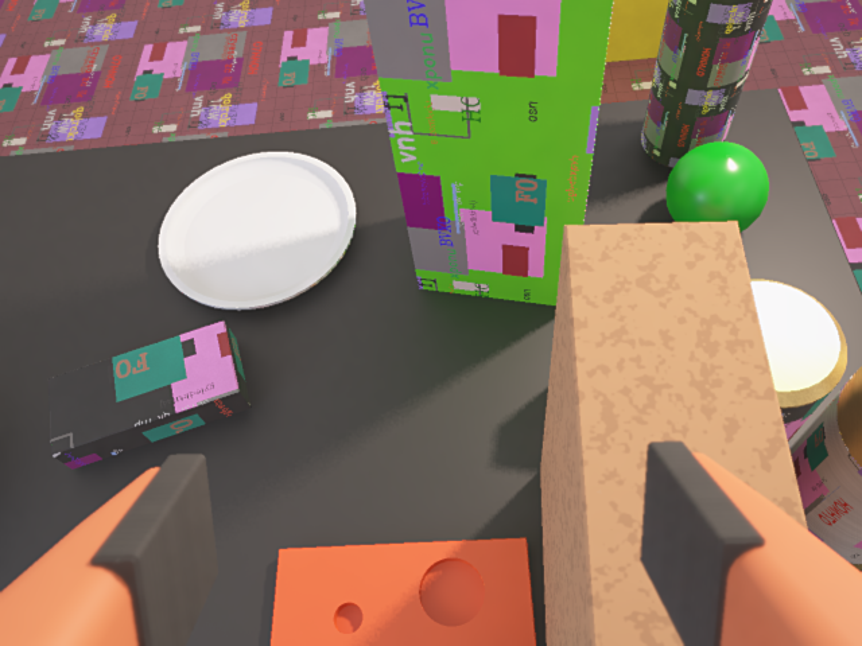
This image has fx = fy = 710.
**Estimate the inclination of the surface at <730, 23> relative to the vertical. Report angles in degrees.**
0°.

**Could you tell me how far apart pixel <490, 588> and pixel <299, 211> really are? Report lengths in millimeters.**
273 mm.

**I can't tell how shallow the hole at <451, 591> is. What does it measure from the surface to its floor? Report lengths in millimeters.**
6 mm.

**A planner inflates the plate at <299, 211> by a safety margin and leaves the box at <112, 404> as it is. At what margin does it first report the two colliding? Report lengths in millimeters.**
16 mm.

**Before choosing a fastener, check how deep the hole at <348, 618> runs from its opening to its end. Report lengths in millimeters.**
7 mm.

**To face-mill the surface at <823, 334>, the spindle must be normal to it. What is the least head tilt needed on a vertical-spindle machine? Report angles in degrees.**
0°.

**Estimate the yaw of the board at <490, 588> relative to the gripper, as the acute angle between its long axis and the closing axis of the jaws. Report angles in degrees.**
0°.

